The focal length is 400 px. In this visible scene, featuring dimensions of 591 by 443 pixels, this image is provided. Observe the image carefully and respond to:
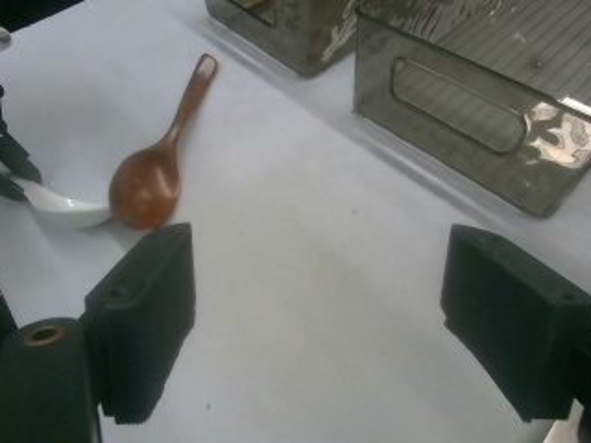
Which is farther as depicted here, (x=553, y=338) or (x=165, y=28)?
(x=165, y=28)

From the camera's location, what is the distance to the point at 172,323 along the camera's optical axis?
84 millimetres

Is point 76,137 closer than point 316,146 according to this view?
No

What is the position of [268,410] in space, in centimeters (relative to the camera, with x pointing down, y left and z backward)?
(9.2, 1.3, -19.3)

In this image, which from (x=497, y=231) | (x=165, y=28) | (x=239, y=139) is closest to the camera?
(x=497, y=231)

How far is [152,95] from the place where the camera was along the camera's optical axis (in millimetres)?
329

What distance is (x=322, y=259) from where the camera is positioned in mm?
236

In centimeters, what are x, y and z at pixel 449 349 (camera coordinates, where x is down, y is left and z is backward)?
(6.4, -7.7, -20.3)

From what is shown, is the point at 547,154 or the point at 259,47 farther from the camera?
the point at 259,47

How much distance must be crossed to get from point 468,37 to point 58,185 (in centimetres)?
34.2

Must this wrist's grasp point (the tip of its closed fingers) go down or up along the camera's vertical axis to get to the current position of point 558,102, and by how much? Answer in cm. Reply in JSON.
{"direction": "up", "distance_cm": 6.1}

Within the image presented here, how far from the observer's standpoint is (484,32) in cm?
33.8

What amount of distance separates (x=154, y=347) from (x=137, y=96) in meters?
0.304

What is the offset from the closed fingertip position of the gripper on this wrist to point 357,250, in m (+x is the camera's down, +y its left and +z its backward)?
(0.010, -0.031, -0.124)

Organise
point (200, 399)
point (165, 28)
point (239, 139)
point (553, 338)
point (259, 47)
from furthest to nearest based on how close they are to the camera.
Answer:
point (165, 28)
point (259, 47)
point (239, 139)
point (200, 399)
point (553, 338)

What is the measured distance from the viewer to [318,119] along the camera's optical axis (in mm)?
300

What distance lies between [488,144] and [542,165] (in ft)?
0.097

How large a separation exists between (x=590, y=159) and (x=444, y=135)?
77mm

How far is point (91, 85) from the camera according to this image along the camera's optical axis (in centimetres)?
34.1

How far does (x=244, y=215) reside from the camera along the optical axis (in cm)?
25.7

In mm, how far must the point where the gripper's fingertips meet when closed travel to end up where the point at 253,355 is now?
117

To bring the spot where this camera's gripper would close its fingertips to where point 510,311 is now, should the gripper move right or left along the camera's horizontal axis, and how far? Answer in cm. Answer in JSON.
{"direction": "right", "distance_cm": 3.5}

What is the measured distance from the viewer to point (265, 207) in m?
0.259

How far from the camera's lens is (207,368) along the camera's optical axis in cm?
20.6

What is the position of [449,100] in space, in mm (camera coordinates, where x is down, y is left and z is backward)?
(-88, -112, -294)

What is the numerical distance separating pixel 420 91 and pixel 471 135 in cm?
8.0

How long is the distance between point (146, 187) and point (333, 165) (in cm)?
12.5
